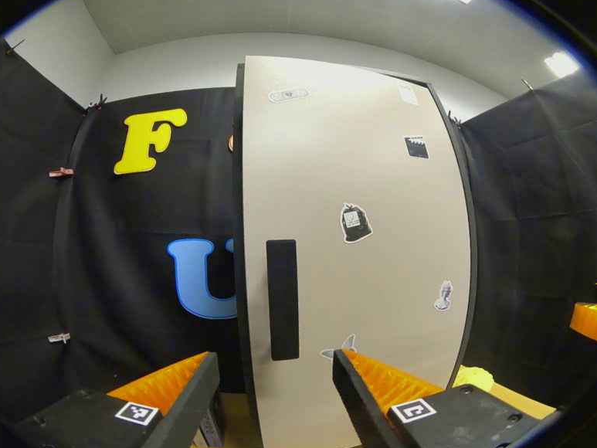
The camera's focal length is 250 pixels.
- I'd like to know which is nearer the camera: the surface at (300, 389) or the surface at (368, 100).
- the surface at (300, 389)
- please estimate depth for the surface at (344, 412)
Round it.
- around 0.29 m
- Less than 0.16 m between the lens and the surface at (429, 100)?
- nope
- How far off is the surface at (178, 275) from whoever took this picture? Round it.
- around 0.72 m
- Range to the surface at (337, 130)? Round it.
- around 0.35 m
- Work out how far the surface at (225, 127) is from the camera's viewpoint. Round it.
- around 0.84 m
- how far is the surface at (300, 389) from the surface at (429, 100) in real life
Round it.
- around 0.63 m
